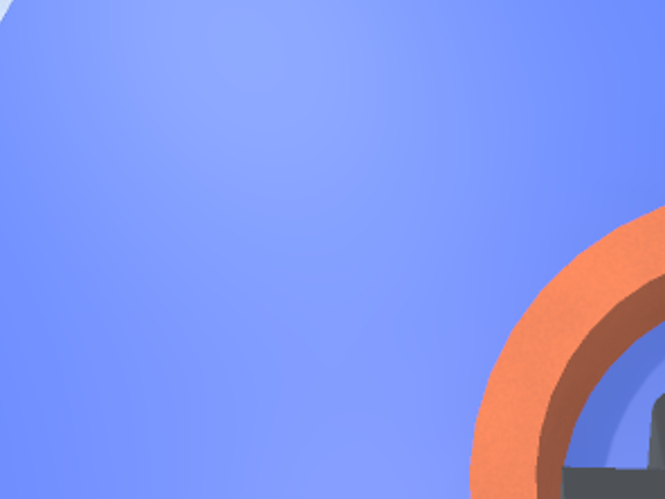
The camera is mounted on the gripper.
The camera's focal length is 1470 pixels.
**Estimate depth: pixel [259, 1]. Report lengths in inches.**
12.8 in

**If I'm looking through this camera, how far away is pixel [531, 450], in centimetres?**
24.8 cm

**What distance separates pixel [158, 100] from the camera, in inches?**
12.8 in

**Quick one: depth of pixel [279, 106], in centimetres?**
31.4 cm

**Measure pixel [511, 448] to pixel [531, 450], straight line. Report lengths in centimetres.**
0.4 cm

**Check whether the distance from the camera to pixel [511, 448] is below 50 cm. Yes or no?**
Yes

